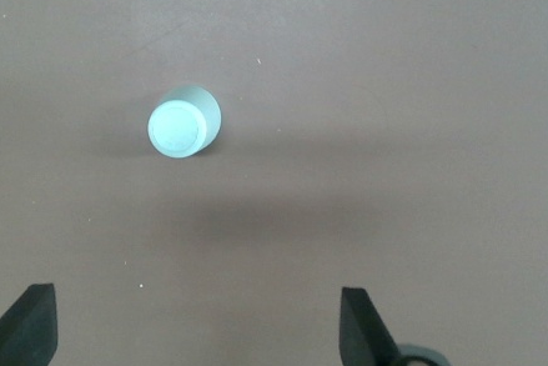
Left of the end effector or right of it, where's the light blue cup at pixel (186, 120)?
Left
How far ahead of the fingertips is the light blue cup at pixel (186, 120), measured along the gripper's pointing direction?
Approximately 0.297m
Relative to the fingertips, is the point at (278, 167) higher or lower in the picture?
Higher
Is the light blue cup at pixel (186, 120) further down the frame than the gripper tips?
No
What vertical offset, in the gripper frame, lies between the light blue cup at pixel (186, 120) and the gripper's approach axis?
Up by 0.028m
